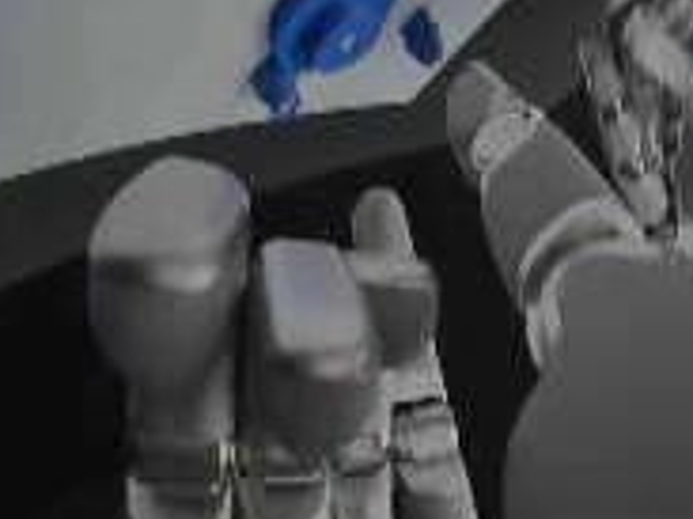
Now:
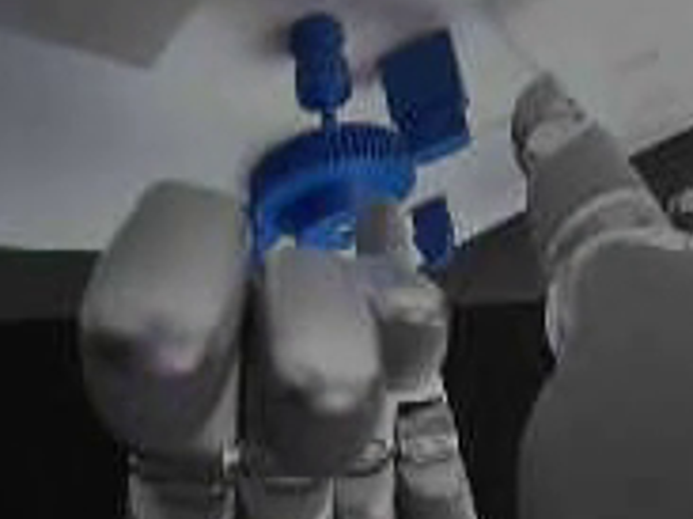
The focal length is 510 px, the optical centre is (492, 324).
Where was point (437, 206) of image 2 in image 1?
[423, 17]
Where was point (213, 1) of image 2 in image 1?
out of view
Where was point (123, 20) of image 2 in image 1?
out of view
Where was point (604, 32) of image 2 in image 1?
out of view
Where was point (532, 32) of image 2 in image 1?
out of view
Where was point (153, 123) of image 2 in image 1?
out of view
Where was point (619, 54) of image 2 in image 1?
out of view
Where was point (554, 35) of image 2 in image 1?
out of view
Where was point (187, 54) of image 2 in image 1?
out of view
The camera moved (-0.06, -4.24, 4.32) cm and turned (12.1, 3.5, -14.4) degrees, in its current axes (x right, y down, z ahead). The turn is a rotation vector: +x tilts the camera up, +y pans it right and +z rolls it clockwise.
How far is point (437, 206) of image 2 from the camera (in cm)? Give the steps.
Match in image 1: (423, 17)
Lens distortion: too large to triangulate
Estimated depth ≈ 24.0 cm
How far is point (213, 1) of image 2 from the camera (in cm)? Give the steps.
Match in image 1: out of view, so can't triangulate
Estimated depth ≈ 9.2 cm
